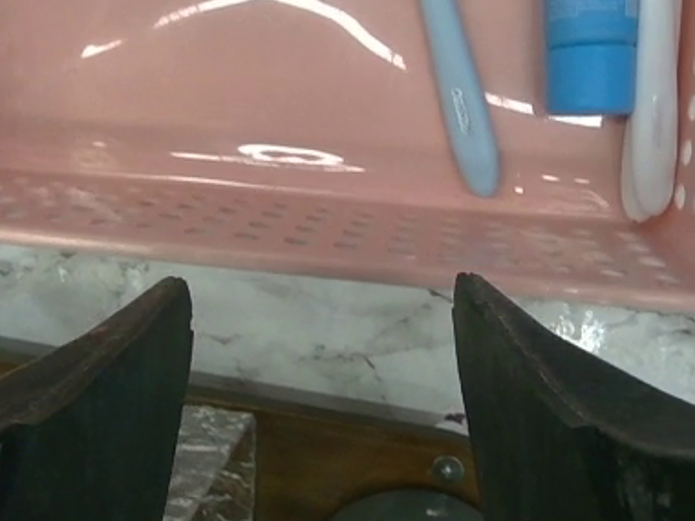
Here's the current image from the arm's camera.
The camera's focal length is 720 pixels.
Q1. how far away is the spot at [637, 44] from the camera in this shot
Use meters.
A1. It's about 0.230 m away.

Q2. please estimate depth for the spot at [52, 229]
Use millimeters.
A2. Maybe 206 mm.

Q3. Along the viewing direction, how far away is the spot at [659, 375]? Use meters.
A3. Depth: 0.274 m.

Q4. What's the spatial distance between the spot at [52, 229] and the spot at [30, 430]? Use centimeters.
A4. About 14.3 cm, straight-line.

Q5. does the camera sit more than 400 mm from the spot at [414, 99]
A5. Nope.

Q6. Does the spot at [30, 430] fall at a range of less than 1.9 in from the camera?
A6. Nope.

